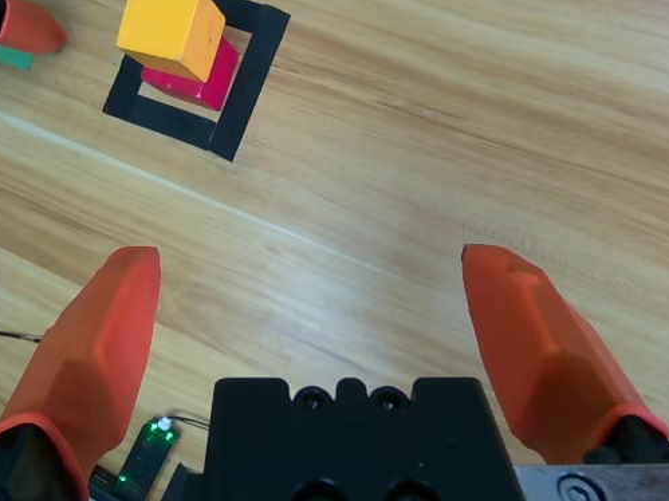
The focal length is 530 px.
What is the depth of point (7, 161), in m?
0.38
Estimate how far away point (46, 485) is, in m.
0.08
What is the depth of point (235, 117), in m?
0.35
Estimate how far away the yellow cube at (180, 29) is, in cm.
27.8
